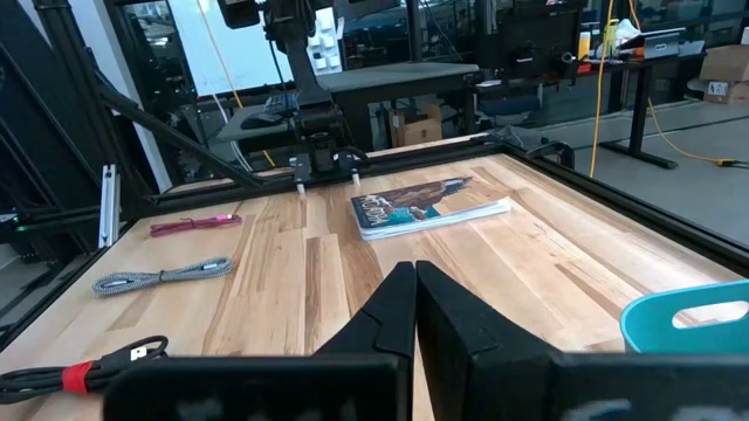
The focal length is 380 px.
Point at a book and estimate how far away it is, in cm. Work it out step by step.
Location: (410, 209)
Edges: (357, 219), (500, 191)
Apparent span = √((500 − 357)² + (219 − 191)²) = 146 px
Real span ≈ 21.8 cm
Distance = focal length × real span / apparent span = 380 × 21.8 / 146 = 56.7 cm
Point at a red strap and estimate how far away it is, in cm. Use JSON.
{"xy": [74, 373], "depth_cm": 30.5}
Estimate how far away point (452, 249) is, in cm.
45.8
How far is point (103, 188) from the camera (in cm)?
64.1
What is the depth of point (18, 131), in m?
2.170
